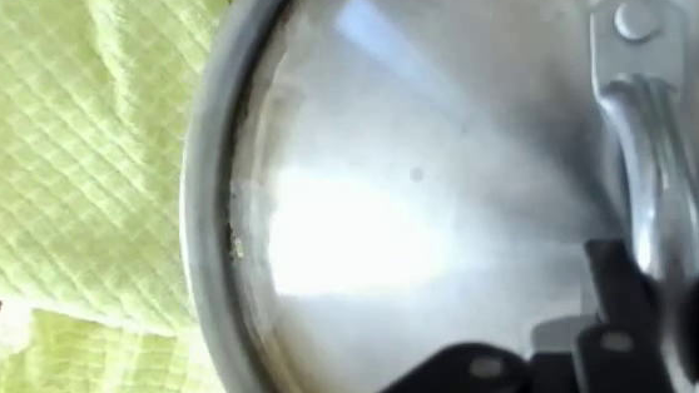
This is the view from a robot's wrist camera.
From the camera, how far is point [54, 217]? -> 407 millimeters
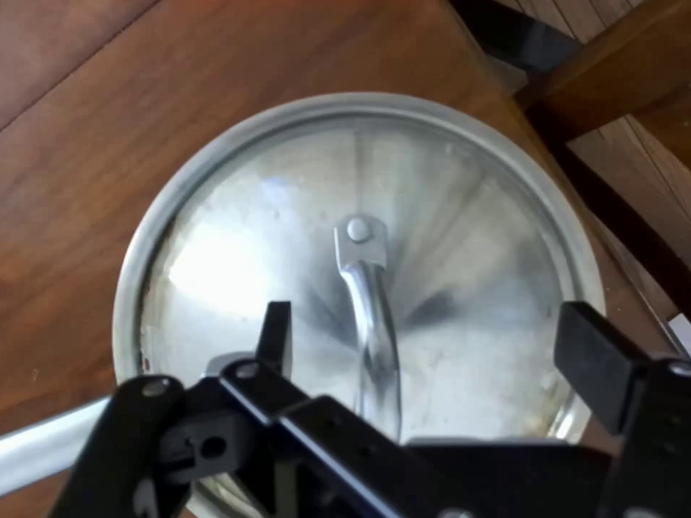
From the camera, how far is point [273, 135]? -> 199 millimeters
